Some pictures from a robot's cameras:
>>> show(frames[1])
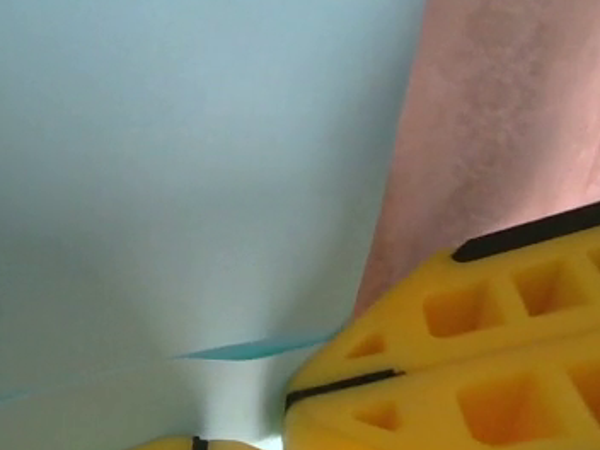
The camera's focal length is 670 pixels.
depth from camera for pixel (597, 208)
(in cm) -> 11.1 cm
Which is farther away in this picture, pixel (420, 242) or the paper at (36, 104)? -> pixel (420, 242)
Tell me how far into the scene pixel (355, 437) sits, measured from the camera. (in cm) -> 8.7 cm
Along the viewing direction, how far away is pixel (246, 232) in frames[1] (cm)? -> 8.8 cm
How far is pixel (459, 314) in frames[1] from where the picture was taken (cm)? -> 10.7 cm
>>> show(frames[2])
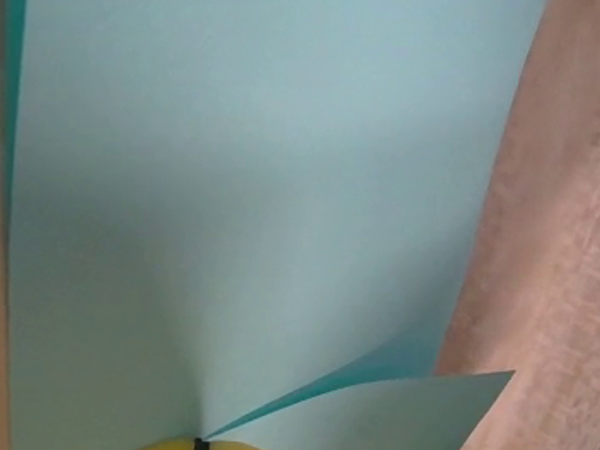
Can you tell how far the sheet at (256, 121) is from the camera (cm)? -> 8.1 cm
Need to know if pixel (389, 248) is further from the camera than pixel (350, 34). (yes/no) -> yes
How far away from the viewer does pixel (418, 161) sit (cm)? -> 11.9 cm
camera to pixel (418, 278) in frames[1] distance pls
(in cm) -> 10.9 cm
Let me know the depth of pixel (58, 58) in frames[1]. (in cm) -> 5.8 cm
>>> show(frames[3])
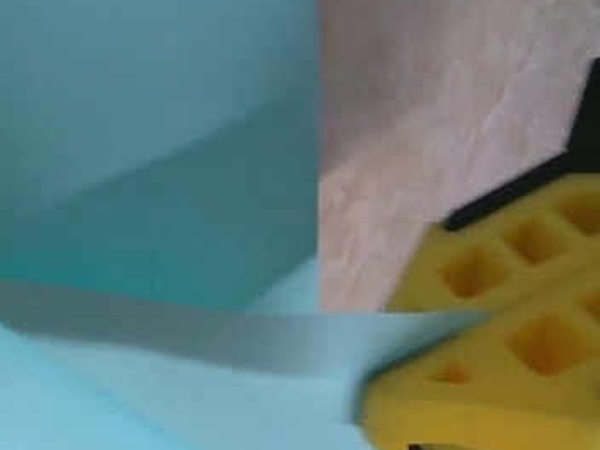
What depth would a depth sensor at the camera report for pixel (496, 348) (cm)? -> 11.2 cm
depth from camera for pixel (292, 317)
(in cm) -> 9.9 cm
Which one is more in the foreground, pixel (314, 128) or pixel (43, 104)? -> pixel (43, 104)
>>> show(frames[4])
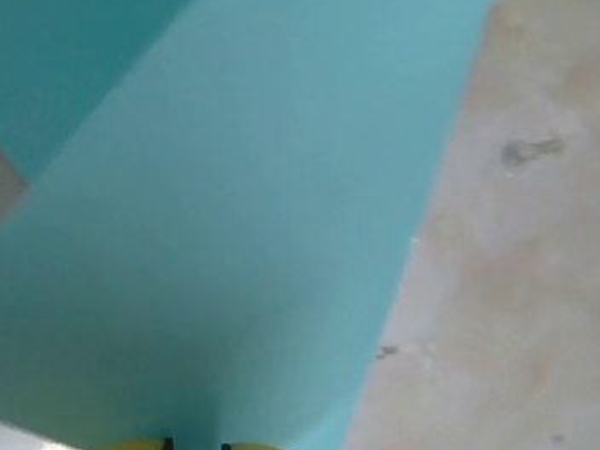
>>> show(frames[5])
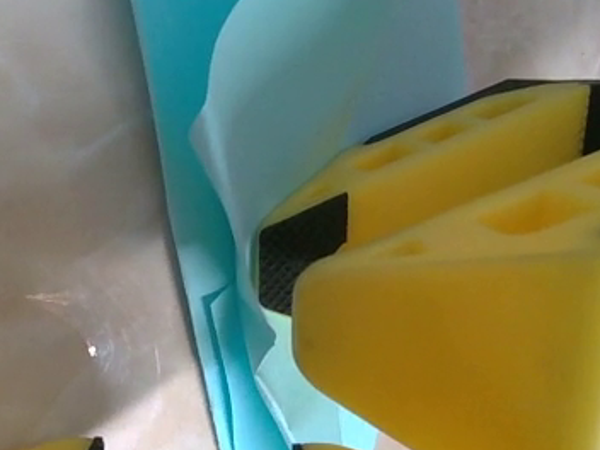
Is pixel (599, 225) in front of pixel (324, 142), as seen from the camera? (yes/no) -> yes
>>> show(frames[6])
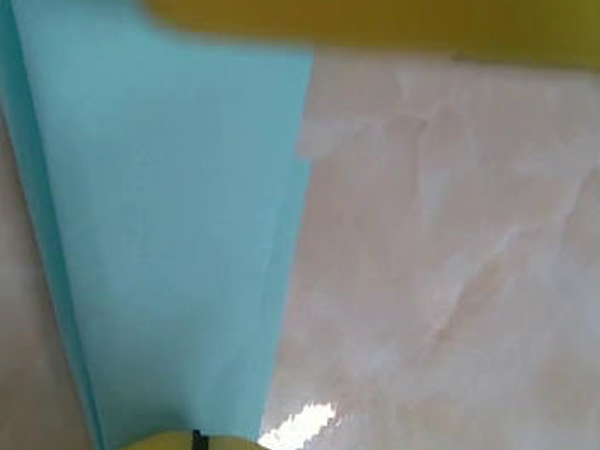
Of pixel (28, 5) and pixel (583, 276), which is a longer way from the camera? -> pixel (583, 276)
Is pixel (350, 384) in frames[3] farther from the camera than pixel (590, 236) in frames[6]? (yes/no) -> no
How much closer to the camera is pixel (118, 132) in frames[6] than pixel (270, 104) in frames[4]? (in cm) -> 2.7 cm
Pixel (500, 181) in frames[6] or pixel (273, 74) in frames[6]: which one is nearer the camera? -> pixel (273, 74) in frames[6]
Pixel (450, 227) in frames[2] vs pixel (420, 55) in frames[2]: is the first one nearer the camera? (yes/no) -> no
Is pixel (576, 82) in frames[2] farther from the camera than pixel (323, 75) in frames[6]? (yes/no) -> yes
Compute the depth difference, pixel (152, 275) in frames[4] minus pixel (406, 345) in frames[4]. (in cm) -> -3.4 cm
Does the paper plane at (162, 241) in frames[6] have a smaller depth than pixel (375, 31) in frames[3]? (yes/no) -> yes
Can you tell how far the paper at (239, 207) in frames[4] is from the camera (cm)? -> 11.8 cm
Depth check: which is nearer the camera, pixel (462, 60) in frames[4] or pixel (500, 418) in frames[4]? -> pixel (462, 60) in frames[4]
